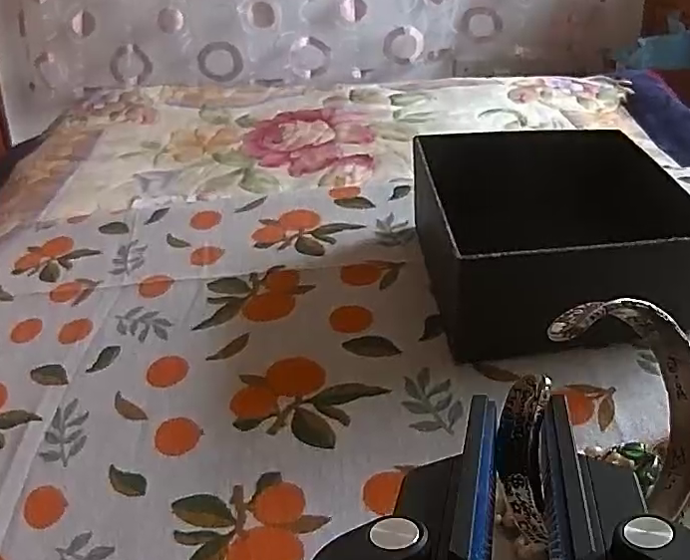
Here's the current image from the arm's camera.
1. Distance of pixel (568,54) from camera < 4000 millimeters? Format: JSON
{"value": true}
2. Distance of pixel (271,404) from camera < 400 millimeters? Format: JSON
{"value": true}
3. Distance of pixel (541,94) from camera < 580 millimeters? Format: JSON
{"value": false}
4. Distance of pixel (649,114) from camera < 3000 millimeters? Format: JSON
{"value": true}
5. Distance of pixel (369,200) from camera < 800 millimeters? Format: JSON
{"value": true}
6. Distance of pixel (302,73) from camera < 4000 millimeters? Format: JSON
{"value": true}
